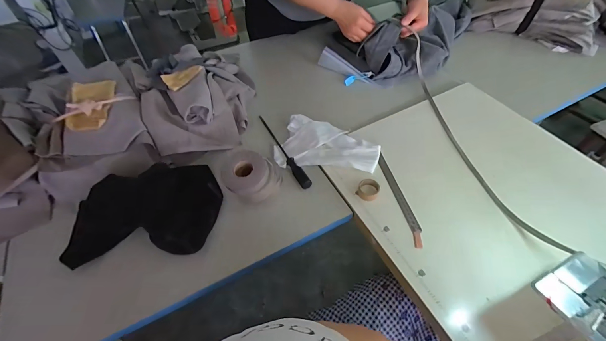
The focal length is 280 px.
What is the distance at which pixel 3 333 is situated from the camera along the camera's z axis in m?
0.45

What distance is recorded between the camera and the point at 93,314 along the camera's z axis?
0.57 m

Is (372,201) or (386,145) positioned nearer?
(372,201)

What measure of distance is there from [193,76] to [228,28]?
193.4cm

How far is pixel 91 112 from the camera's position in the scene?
70.4cm

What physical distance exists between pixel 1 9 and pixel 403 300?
8.616 feet

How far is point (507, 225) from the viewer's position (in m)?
0.54

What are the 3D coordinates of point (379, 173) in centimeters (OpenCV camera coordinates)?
(17.4, 0.7, 64.3)

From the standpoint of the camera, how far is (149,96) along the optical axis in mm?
714

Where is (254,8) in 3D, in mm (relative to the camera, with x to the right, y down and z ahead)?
(-172, -575, 1002)

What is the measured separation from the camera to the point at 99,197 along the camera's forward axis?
58.6 cm

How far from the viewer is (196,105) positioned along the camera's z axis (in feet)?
2.26

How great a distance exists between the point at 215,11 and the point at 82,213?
7.103 feet

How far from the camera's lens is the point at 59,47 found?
202.0 centimetres

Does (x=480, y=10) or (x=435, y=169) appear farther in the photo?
(x=480, y=10)

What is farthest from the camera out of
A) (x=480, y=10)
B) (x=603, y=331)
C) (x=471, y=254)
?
(x=480, y=10)

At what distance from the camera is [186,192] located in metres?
0.57

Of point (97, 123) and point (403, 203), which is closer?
point (403, 203)

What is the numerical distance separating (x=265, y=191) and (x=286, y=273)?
682 millimetres

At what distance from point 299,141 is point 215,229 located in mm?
293

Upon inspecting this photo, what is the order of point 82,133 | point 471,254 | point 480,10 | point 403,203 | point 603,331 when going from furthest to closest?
point 480,10, point 82,133, point 403,203, point 471,254, point 603,331

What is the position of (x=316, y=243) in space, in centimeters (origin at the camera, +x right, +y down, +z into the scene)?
(6.0, 32.0, 123.4)

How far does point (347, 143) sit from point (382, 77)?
11.67 inches
